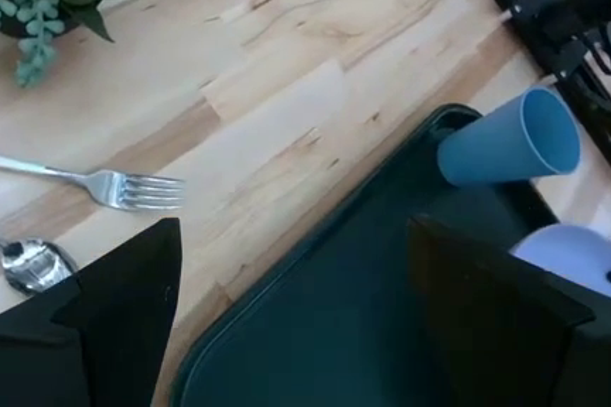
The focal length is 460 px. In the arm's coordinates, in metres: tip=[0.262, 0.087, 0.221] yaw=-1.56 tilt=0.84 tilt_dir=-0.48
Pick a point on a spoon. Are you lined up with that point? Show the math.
Spoon: pixel (37, 264)
Going straight down, the gripper lands at: (104, 299)
Offset right in the picture ≈ -0.043 m
Offset up in the picture ≈ 0.018 m
Picture right, in the arm's axes = (cos(yaw), sin(yaw)) = (cos(-1.56), sin(-1.56)) = (0.011, -1.000)
Picture up, in the arm's axes = (-sin(yaw), cos(yaw)) = (1.000, 0.011)
Move = offset right × picture right + offset up × picture up = -0.043 × (0.011, -1.000) + 0.018 × (1.000, 0.011) = (0.018, 0.043) m
Target = tip + move = (0.262, 0.087) + (0.018, 0.043) = (0.280, 0.130) m
Distance to move = √(0.018² + 0.043²) = 0.047 m
Lined up (within 0.02 m)? 0.047 ≥ 0.02, so no
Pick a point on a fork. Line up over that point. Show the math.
Fork: pixel (127, 192)
Going straight down, the gripper lands at: (104, 299)
Offset right in the picture ≈ 0.009 m
Offset up in the picture ≈ 0.073 m
Picture right, in the arm's axes = (cos(yaw), sin(yaw)) = (cos(-1.56), sin(-1.56)) = (0.011, -1.000)
Picture up, in the arm's axes = (-sin(yaw), cos(yaw)) = (1.000, 0.011)
Move = offset right × picture right + offset up × picture up = 0.009 × (0.011, -1.000) + 0.073 × (1.000, 0.011) = (0.073, -0.008) m
Target = tip + move = (0.262, 0.087) + (0.073, -0.008) = (0.335, 0.079) m
Distance to move = √(0.073² + (-0.008)²) = 0.073 m
Lined up before moving (within 0.02 m)? 0.073 ≥ 0.02, so no
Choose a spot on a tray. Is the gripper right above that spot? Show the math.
Tray: pixel (317, 342)
Going straight down, the gripper lands at: (104, 299)
Offset right in the picture ≈ 0.167 m
Offset up in the picture ≈ -0.028 m
Picture right, in the arm's axes = (cos(yaw), sin(yaw)) = (cos(-1.56), sin(-1.56)) = (0.011, -1.000)
Picture up, in the arm's axes = (-sin(yaw), cos(yaw)) = (1.000, 0.011)
Move = offset right × picture right + offset up × picture up = 0.167 × (0.011, -1.000) + (-0.028) × (1.000, 0.011) = (-0.026, -0.167) m
Target = tip + move = (0.262, 0.087) + (-0.026, -0.167) = (0.236, -0.080) m
Distance to move = √((-0.026)² + (-0.167)²) = 0.169 m
Lined up (within 0.02 m)? 0.169 ≥ 0.02, so no
